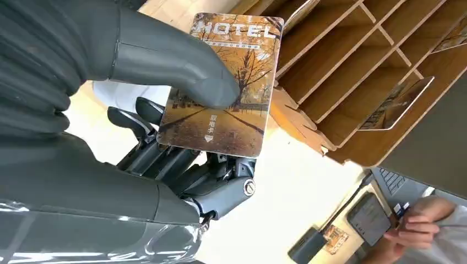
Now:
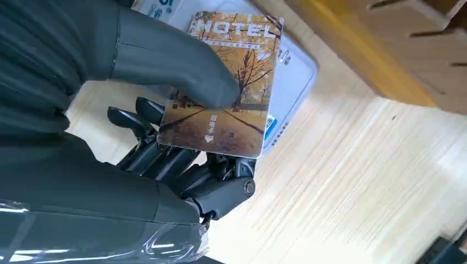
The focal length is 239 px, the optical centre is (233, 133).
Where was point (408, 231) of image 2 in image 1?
[292, 223]
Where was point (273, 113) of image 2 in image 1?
hidden
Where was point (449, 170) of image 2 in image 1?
[321, 182]
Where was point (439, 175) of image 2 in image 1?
[315, 185]
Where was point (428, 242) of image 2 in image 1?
[304, 232]
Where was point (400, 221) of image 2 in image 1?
[287, 216]
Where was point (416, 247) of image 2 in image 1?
[296, 235]
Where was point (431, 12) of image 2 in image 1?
[289, 99]
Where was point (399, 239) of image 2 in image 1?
[285, 229]
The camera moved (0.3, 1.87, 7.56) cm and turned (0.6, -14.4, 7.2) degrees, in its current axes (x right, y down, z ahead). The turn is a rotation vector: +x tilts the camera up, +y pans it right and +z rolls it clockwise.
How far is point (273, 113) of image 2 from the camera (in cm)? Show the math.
In image 1: hidden, so can't triangulate
Depth by eye ≈ 17.2 cm
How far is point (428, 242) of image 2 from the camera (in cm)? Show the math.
In image 1: (304, 232)
Lens distortion: small
With the camera's turn undone = (304, 232) rotated by (-0.6, 14.4, -7.2) degrees = (391, 233)
Parallax in x = 391 - 428 = -37 px
Pixels from centre = 391 - 233 = 158 px
Depth = (focal length * move right - pixels from centre * move ahead) / parallax = (239 * 0.3 - 158 * 7.56) / (-37) = (71.7 - 1194.48) / (-37) = -1122.78 / (-37) = 30.3 cm
